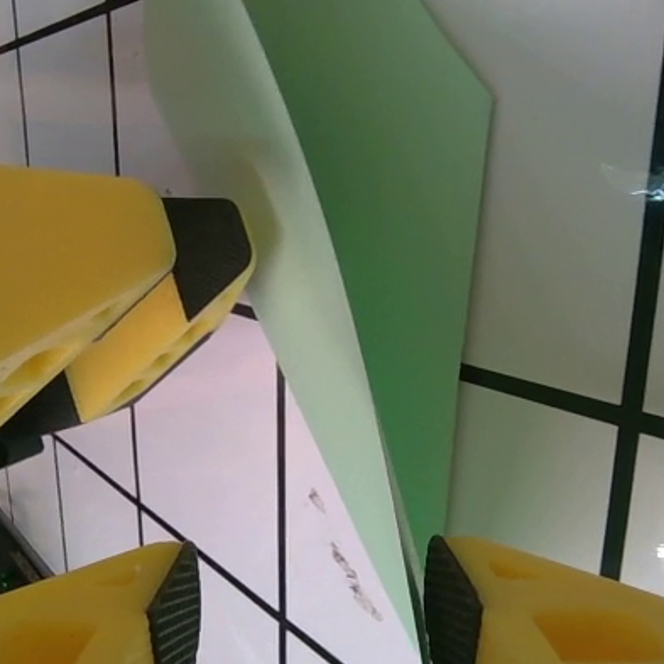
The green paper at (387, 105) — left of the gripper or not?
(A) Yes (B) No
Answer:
B
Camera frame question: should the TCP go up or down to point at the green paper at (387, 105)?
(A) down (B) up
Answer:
B
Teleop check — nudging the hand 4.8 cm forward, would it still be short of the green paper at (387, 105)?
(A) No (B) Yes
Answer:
B
